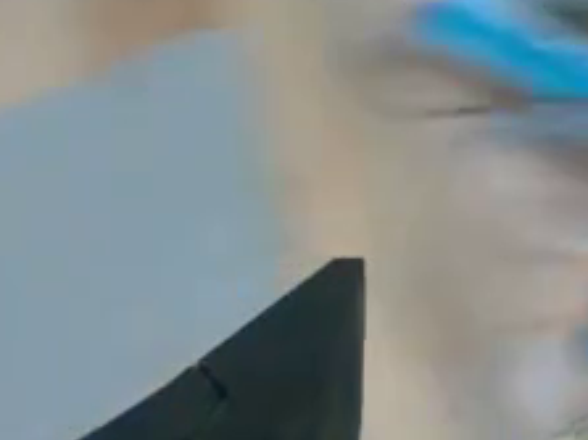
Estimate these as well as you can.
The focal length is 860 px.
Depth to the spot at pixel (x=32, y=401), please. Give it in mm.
About 338 mm.
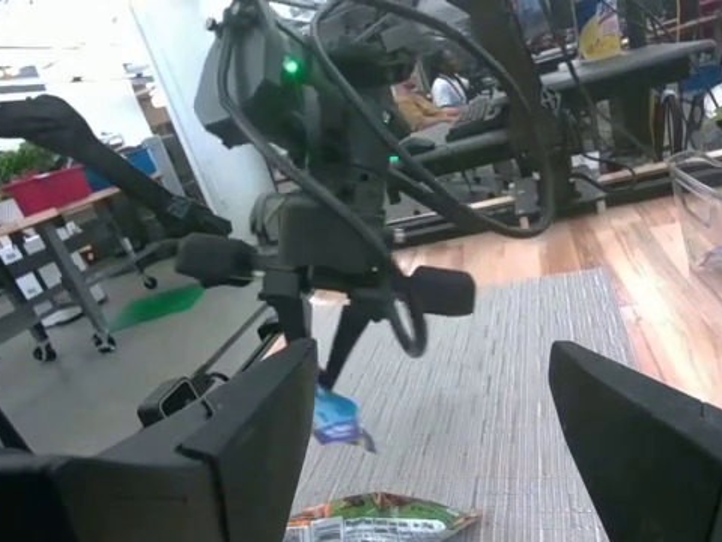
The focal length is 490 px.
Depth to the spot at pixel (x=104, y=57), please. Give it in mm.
About 4074 mm.
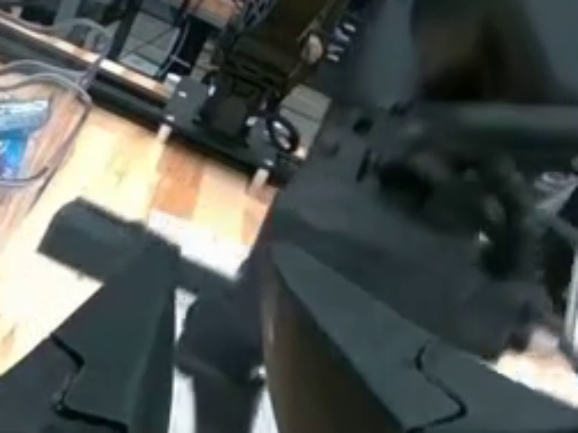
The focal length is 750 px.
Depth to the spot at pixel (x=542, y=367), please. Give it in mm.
About 684 mm.
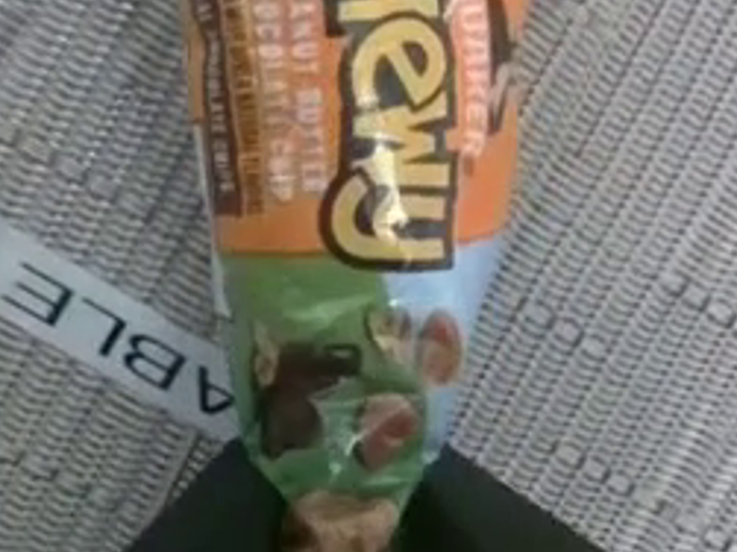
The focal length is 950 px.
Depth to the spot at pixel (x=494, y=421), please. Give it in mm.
About 113 mm.
